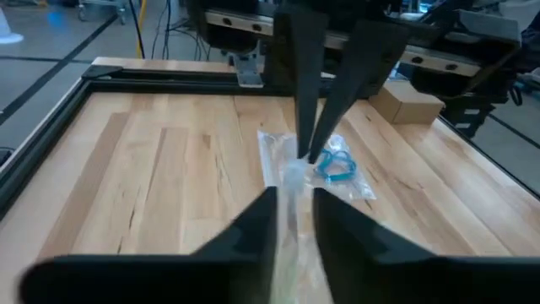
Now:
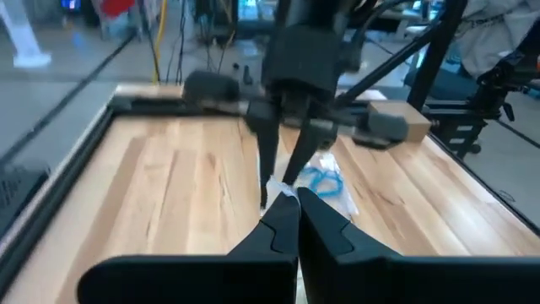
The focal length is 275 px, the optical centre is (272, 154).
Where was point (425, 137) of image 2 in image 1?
[435, 119]
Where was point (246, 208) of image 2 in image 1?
[249, 191]
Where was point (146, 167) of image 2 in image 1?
[129, 145]
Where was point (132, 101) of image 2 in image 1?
[112, 72]
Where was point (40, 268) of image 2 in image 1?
out of view
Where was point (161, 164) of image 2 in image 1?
[147, 142]
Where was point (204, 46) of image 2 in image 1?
[191, 30]
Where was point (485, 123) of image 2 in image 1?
[492, 107]
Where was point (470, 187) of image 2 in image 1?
[488, 171]
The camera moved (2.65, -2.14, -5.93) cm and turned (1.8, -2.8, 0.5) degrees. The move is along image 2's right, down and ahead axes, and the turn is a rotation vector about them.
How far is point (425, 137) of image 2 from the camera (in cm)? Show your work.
Match in image 1: (435, 119)
Lens distortion: small
Corrected for the turn = (435, 119) rotated by (-1.8, 2.8, -0.5) degrees = (453, 125)
Shift in x = 453 - 425 = 28 px
Pixels from centre = 453 - 272 = 181 px
Depth = (focal length * move right - pixels from centre * move ahead) / shift = (275 * 2.65 - 181 * (-5.93)) / 28 = (728.75 - (-1073.33)) / 28 = 1802.08 / 28 = 64.4 cm
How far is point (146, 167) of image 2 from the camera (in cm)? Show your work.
Match in image 1: (129, 145)
Lens distortion: small
Corrected for the turn = (129, 145) rotated by (-1.8, 2.8, -0.5) degrees = (146, 155)
Shift in y = 155 - 167 = -12 px
Pixels from centre = 155 - 154 = 1 px
Depth = (focal length * move down - pixels from centre * move ahead) / shift = (275 * (-2.14) - 1 * (-5.93)) / (-12) = (-588.5 - (-5.93)) / (-12) = -582.57 / (-12) = 48.5 cm
